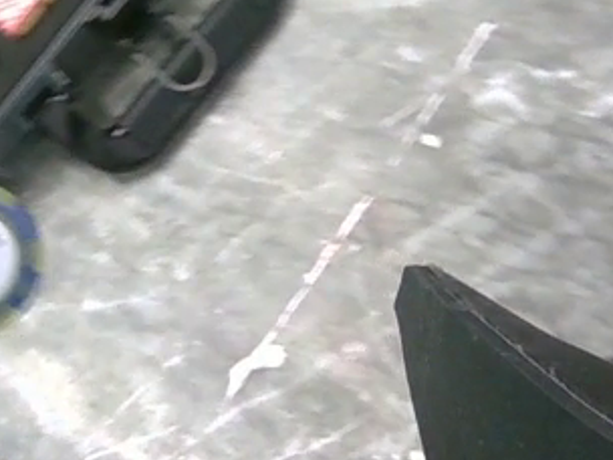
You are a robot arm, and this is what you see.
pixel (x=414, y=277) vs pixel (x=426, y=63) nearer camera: pixel (x=414, y=277)
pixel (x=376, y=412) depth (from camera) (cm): 40.8
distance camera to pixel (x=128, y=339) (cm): 43.3
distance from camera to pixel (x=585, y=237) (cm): 40.0
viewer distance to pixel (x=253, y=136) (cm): 43.3
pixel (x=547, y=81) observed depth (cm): 41.0
